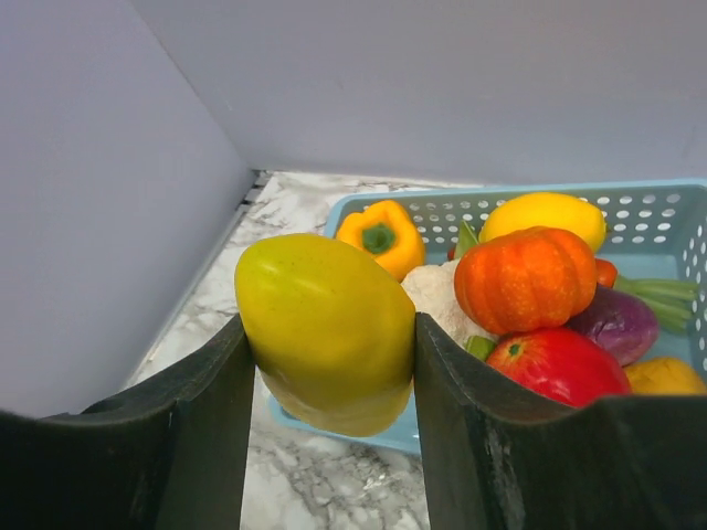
> Edge to edge, how wide is the orange pumpkin @ (526, 281), in inches?
3.1 inches
> depth of the yellow-green fruit @ (327, 319)
[inches]
4.5 inches
> Depth check: which is nearer the camera, the yellow pepper @ (383, 231) or the orange pumpkin @ (526, 281)?
the orange pumpkin
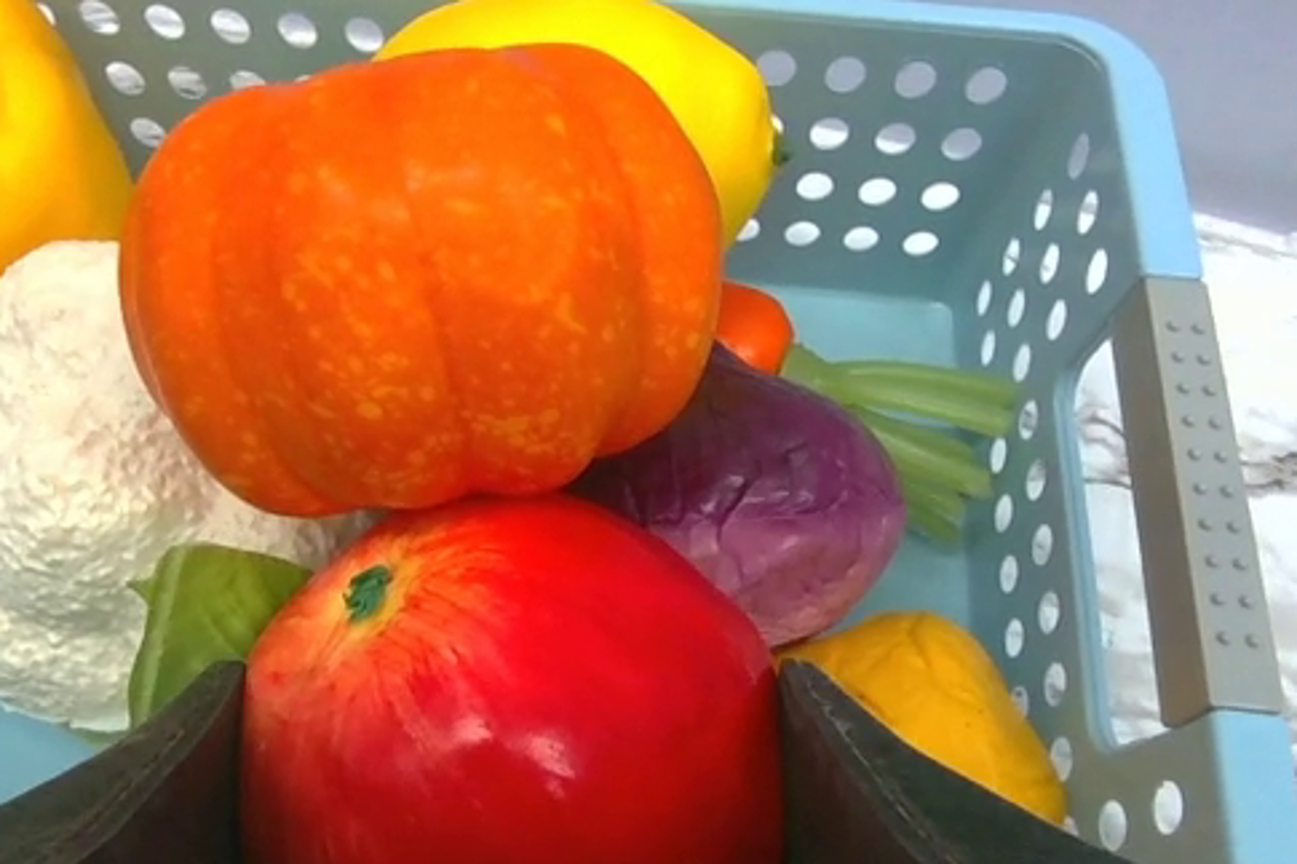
> depth of the cauliflower @ (33, 485)
[inches]
6.5 inches
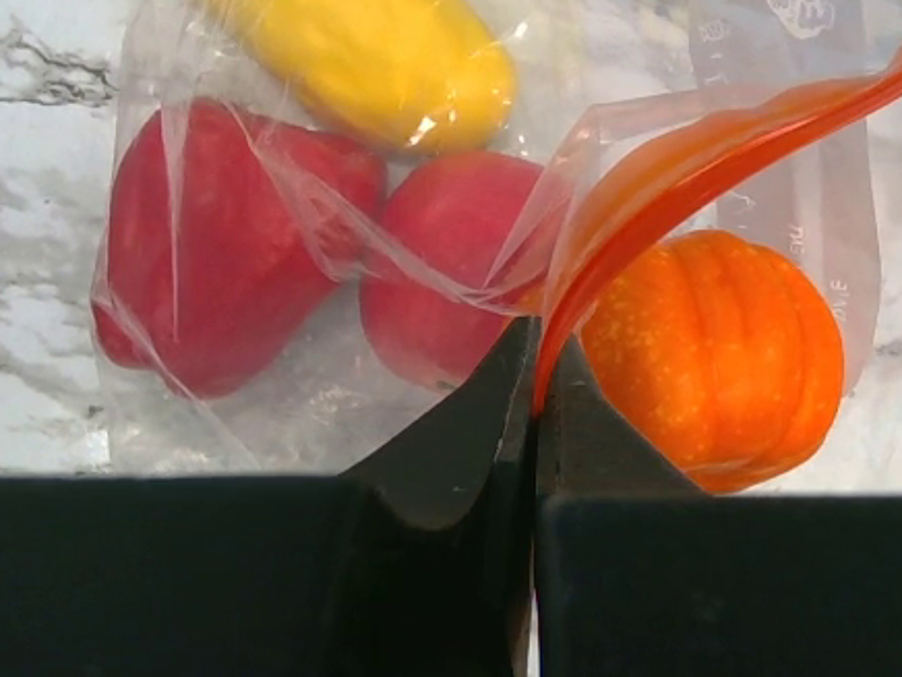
> depth of the orange pumpkin @ (714, 346)
[inches]
6.5 inches
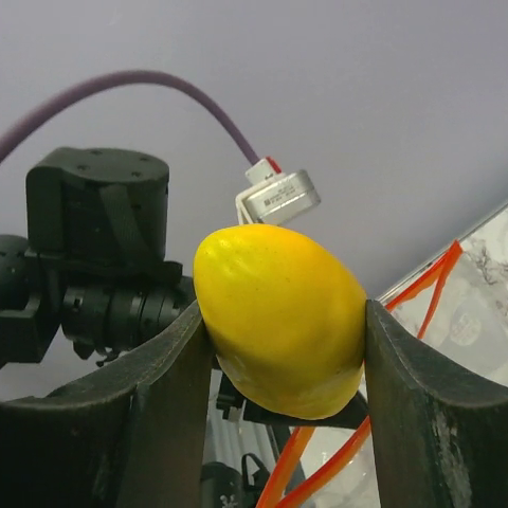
> depth of the yellow-green fruit @ (282, 306)
[inches]
4.5 inches
